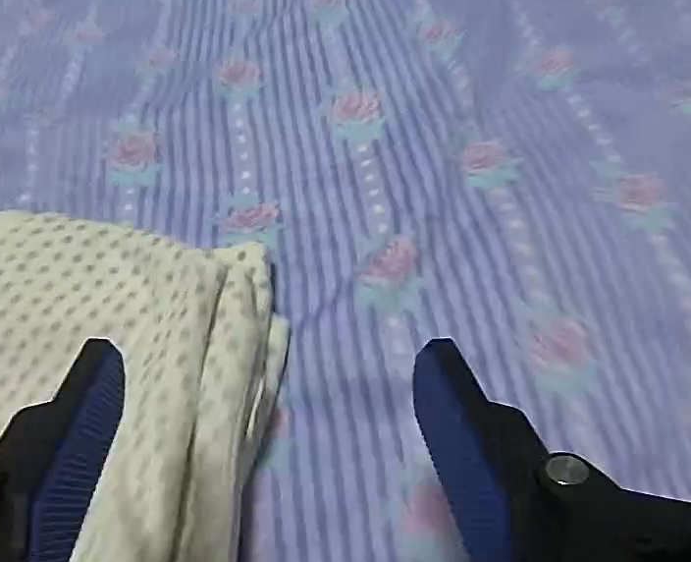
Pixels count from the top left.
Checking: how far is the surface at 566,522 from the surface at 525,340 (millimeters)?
127mm
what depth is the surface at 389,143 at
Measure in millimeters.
249mm
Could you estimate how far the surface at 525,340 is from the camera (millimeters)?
195mm
